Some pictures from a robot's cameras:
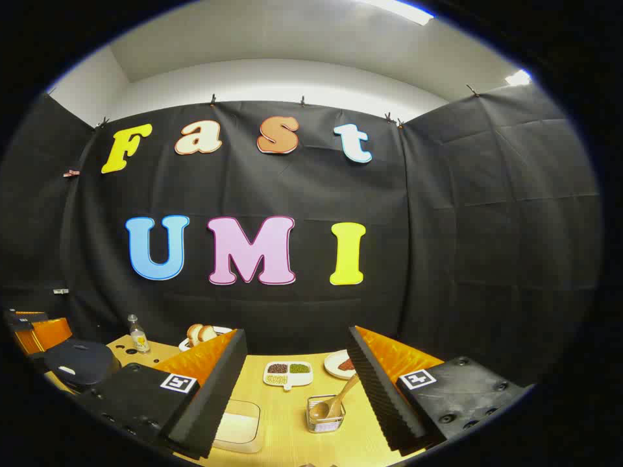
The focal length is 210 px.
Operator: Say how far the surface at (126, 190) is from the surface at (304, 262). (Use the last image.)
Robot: Roughly 92.1 cm.
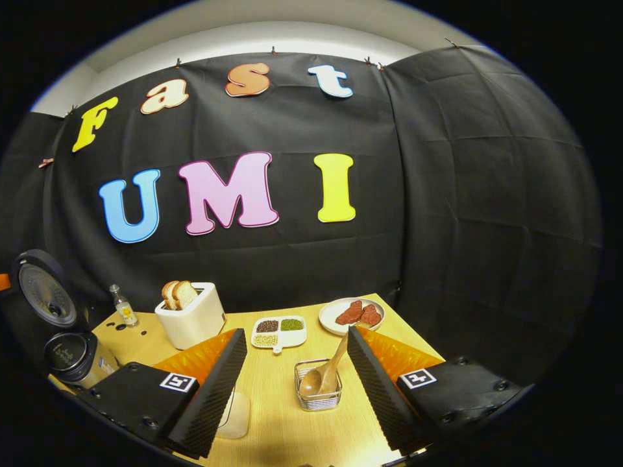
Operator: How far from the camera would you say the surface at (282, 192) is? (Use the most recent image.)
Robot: Roughly 77.2 cm.
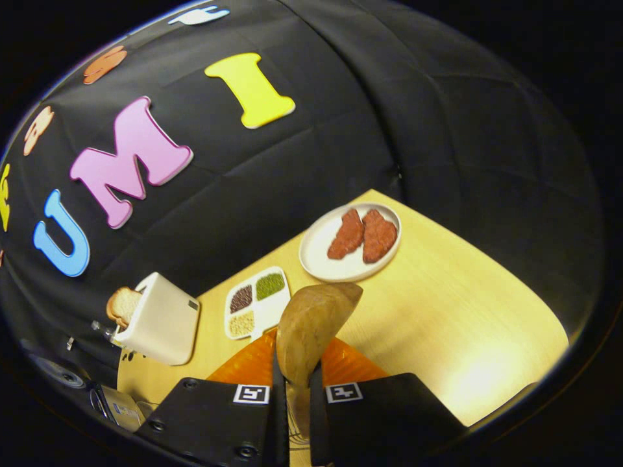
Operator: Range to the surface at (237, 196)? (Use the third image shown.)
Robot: Roughly 55.1 cm.
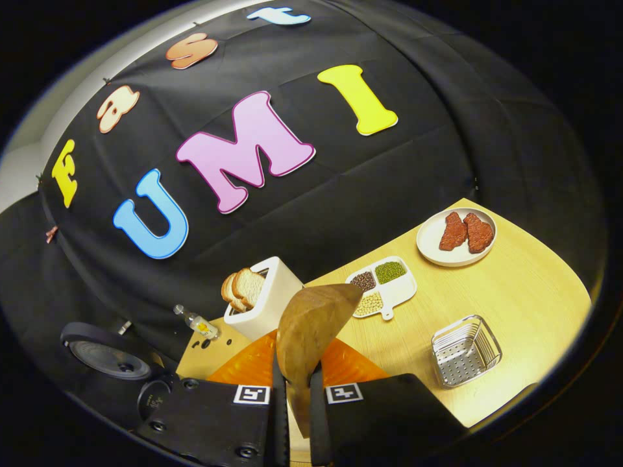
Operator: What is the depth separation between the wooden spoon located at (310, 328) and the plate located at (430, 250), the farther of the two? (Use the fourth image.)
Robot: Roughly 35.5 cm.
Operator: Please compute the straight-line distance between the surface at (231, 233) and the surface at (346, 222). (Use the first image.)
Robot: Roughly 52.8 cm.
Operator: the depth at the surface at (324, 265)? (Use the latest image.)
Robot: Roughly 71.5 cm.
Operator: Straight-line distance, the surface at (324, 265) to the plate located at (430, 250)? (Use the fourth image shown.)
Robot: Roughly 36.9 cm.
